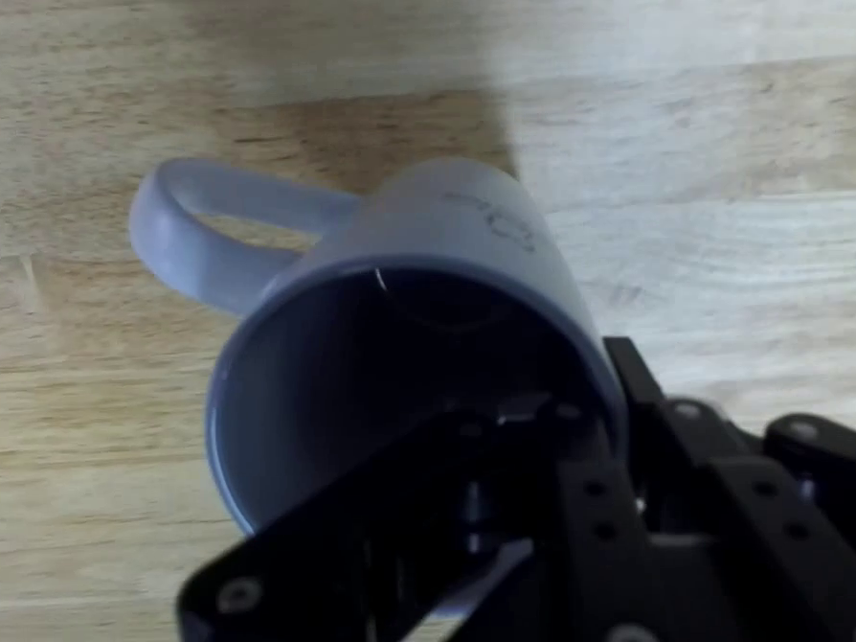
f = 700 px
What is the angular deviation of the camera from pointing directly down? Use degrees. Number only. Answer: 28
